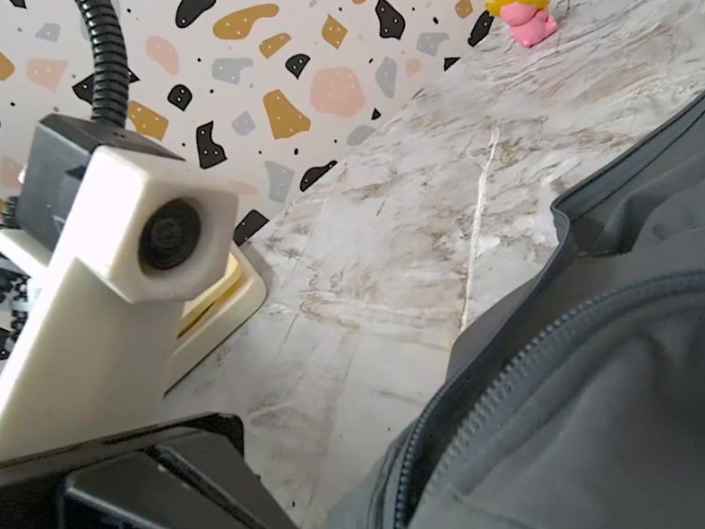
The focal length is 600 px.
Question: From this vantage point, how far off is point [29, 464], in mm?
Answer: Depth: 153 mm.

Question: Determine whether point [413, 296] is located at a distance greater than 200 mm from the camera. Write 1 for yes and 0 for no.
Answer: 1

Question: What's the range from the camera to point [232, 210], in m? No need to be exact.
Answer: The depth is 0.17 m.

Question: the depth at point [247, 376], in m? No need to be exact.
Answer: 0.46 m from the camera.

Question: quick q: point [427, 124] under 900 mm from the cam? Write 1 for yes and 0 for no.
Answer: 1

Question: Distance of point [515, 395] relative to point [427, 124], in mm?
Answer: approx 492 mm

